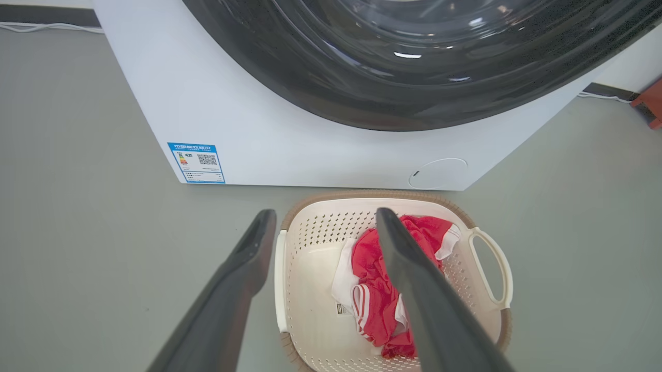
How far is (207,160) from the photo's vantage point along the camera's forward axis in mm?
421

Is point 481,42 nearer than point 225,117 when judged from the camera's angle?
Yes

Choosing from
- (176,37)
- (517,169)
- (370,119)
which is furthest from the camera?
(517,169)

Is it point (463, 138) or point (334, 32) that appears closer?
point (334, 32)

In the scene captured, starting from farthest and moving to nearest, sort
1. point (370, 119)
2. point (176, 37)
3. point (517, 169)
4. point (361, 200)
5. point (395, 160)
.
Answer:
point (517, 169) > point (395, 160) > point (361, 200) > point (370, 119) > point (176, 37)

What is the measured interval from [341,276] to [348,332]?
0.284 ft

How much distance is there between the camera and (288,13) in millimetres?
228

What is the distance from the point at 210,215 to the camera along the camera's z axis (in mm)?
475

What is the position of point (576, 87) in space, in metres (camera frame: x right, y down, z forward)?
(0.353, -0.131, 0.347)

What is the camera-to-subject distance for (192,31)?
24.2 cm

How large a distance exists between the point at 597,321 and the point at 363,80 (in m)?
0.70

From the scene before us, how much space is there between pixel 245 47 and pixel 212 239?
1.131 ft

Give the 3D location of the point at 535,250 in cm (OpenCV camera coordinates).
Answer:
(46.6, 16.3, 56.2)

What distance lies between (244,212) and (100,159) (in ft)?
1.04

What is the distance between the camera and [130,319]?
0.37 m

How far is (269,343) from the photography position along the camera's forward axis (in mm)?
386

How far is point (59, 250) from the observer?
399mm

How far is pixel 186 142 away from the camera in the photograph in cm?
38.2

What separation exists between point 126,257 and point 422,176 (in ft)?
1.85

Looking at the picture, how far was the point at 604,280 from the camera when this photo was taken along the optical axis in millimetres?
552

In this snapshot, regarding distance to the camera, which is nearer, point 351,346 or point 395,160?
point 351,346

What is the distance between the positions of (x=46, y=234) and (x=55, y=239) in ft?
0.07

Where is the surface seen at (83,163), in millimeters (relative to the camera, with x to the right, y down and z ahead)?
(-491, -31, 485)
